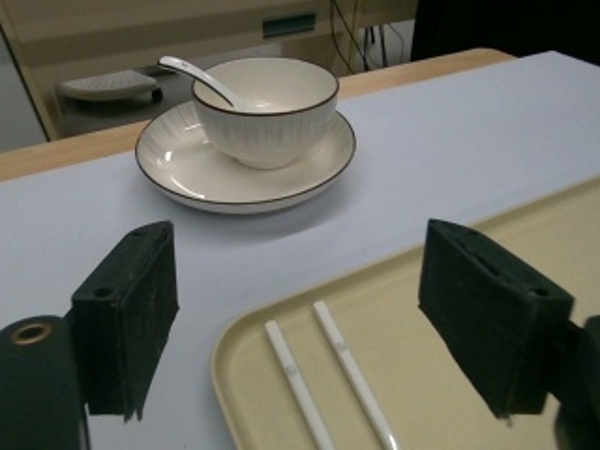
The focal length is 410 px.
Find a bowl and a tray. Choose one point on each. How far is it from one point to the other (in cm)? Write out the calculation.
Bowl: at (267, 135), depth ~ 28.7 cm
Tray: at (578, 233), depth ~ 28.1 cm
Offset in the image plane ~ 22.8 cm
Depth offset = 28.7 - 28.1 = 0.6 cm
Total distance = sqrt(offset in the image plane**2 + depth offset**2) = sqrt(22.8**2 + 0.6**2) = 22.8 cm
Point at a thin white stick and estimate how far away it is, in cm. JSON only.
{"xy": [349, 364], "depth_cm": 20.7}
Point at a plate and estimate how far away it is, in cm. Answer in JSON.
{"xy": [197, 175], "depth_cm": 34.0}
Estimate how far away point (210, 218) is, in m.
0.31
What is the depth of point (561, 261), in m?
0.26
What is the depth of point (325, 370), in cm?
21.1
